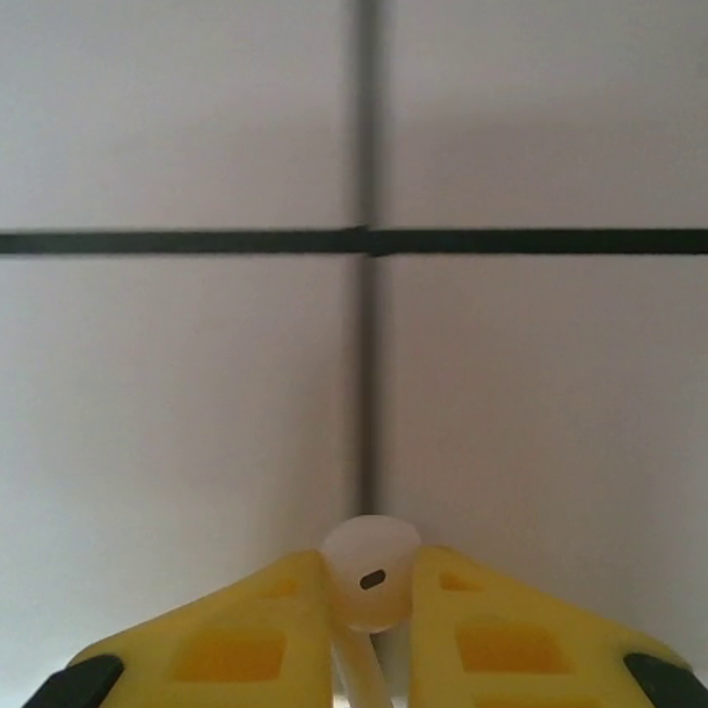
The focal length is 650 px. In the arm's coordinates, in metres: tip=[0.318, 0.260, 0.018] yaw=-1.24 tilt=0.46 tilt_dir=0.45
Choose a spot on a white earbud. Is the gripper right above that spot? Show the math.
White earbud: at (375, 564)
Going straight down, the gripper lands at: (370, 588)
Error right in the picture ≈ 0.001 m
Error up in the picture ≈ 0.004 m
Picture right, in the arm's axes = (cos(yaw), sin(yaw)) = (cos(-1.24), sin(-1.24)) = (0.325, -0.946)
Picture up, in the arm's axes = (-sin(yaw), cos(yaw)) = (0.946, 0.325)
Move = error right × picture right + error up × picture up = 0.001 × (0.325, -0.946) + 0.004 × (0.946, 0.325) = (0.004, 0.000) m
Target = tip + move = (0.318, 0.260) + (0.004, 0.000) = (0.322, 0.260) m
Length of the move = √(0.004² + 0.000²) = 0.004 m
Lined up (within 0.02 m)? 0.004 < 0.02, so yes
